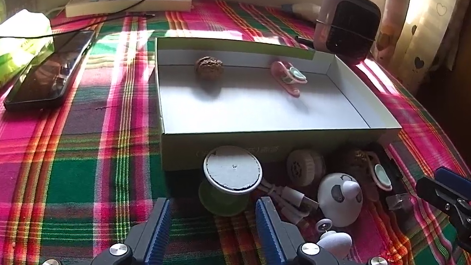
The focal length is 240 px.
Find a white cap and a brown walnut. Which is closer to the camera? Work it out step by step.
White cap: at (231, 179), depth ≈ 12.7 cm
Brown walnut: at (209, 67), depth ≈ 22.4 cm
Comparison: 12.7 < 22.4
Answer: white cap
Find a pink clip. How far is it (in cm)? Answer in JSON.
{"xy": [286, 76], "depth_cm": 25.8}
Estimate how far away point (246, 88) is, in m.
0.243
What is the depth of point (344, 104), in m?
0.264
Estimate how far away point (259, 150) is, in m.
0.158
